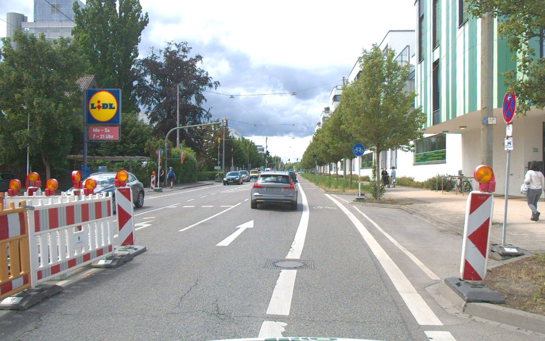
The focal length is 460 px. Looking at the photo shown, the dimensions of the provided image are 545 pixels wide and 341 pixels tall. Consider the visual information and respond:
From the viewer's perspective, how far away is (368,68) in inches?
837

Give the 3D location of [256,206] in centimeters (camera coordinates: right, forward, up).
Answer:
(-79, 1784, -143)

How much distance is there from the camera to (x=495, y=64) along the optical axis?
12.2 m

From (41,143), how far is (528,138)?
2820 cm

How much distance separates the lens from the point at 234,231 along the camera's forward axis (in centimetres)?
1126

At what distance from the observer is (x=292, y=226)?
1220 cm

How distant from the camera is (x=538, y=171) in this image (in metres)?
12.4

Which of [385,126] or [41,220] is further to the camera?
[385,126]

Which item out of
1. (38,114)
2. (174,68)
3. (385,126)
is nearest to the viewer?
(385,126)

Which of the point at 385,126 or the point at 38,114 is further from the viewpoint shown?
the point at 38,114

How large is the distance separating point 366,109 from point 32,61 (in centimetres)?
2523

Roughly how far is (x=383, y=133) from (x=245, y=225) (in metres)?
11.5

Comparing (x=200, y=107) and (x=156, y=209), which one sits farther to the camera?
(x=200, y=107)

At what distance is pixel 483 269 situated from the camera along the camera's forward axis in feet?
21.1

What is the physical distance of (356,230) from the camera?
11586mm

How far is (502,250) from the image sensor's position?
814 centimetres

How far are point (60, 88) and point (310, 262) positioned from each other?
3022cm

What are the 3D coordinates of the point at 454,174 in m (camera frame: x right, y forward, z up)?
(10.37, 26.79, -0.40)

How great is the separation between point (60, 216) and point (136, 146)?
38.4 meters

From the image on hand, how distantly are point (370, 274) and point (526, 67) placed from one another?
134 inches

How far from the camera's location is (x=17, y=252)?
5.14 m

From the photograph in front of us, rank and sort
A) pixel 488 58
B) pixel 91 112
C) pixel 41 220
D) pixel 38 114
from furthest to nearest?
1. pixel 91 112
2. pixel 38 114
3. pixel 488 58
4. pixel 41 220

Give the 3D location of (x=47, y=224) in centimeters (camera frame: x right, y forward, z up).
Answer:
(-286, 571, -68)
